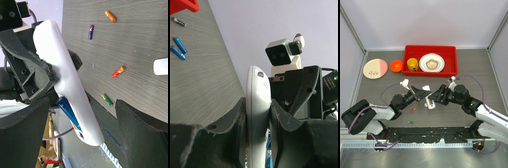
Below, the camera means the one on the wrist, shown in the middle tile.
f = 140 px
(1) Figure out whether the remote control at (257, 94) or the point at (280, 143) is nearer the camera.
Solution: Between the point at (280, 143) and the remote control at (257, 94), the one closer to the camera is the point at (280, 143).
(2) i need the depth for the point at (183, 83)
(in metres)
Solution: The distance between the lens and the point at (183, 83) is 0.326 m.
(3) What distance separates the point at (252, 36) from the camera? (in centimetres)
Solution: Looking through the camera, the point at (252, 36) is about 68.3 cm away.
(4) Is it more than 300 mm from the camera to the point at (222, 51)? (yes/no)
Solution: yes
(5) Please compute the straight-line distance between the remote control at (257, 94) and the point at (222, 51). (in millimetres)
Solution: Going straight from the remote control at (257, 94) to the point at (222, 51) covers 563 mm.
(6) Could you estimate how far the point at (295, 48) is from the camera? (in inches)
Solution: Looking through the camera, the point at (295, 48) is about 9.2 in away.
